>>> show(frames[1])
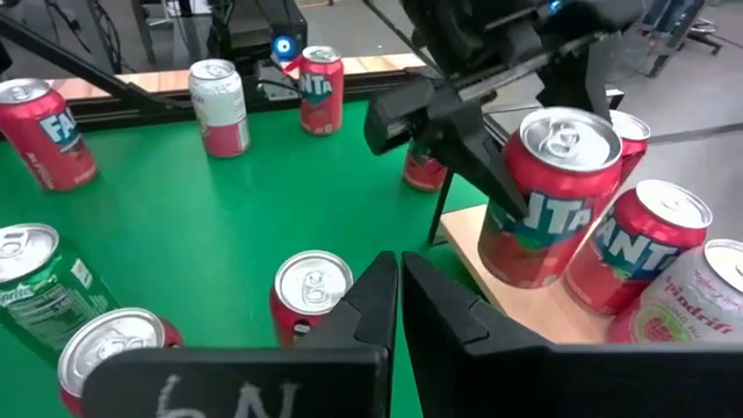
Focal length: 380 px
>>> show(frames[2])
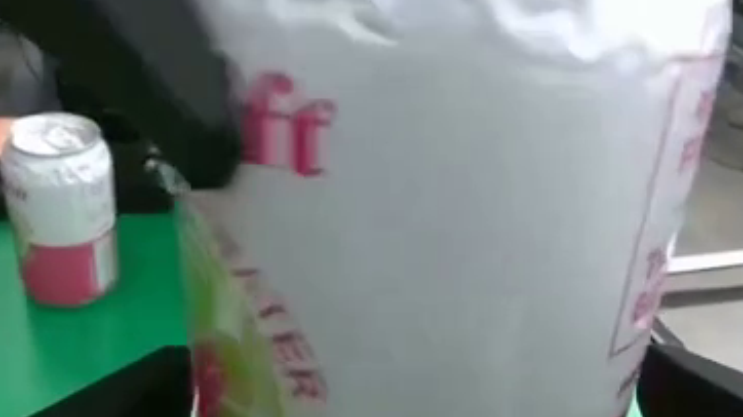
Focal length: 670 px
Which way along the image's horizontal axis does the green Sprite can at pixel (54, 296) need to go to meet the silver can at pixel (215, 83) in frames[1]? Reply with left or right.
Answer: Right
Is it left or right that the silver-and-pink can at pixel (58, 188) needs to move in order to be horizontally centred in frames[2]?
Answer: Right
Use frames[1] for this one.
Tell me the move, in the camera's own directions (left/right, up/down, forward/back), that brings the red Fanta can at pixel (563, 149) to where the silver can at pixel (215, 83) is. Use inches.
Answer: 11.6 in left, 4.8 in up and 10.2 in forward
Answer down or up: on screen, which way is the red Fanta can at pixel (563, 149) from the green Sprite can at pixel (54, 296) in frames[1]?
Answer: Up
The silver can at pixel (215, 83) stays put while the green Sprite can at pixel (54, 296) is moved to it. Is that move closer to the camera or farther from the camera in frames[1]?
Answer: Farther
